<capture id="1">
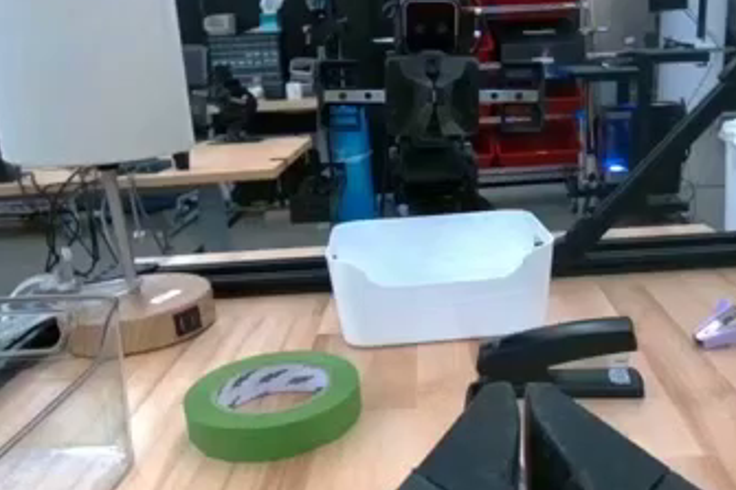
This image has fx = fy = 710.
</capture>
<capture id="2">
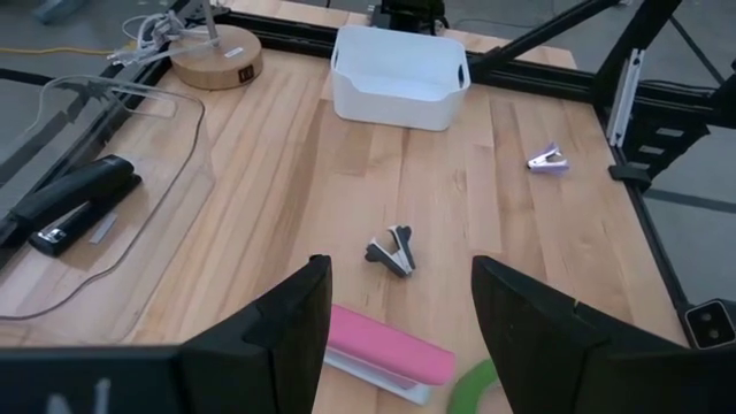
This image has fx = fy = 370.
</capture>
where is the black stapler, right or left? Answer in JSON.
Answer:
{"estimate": "left"}
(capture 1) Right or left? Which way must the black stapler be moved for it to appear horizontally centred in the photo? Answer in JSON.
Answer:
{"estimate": "left"}
